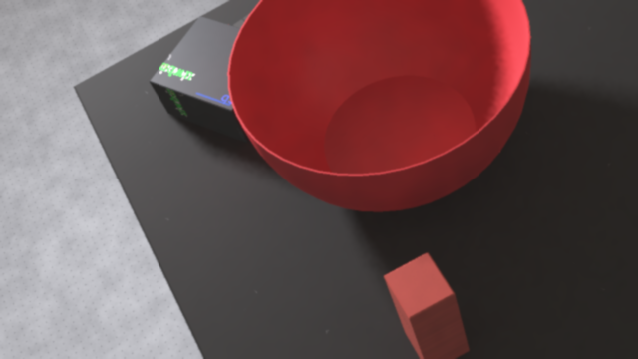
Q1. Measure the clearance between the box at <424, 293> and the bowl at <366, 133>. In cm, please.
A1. 5.0 centimetres

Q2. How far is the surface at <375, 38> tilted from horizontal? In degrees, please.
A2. 52 degrees

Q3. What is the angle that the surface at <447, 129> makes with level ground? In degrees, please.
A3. 0 degrees

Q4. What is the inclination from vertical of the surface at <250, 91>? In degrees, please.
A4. 11 degrees

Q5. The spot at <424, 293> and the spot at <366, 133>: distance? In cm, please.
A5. 21.4 centimetres

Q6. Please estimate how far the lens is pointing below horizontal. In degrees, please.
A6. 54 degrees

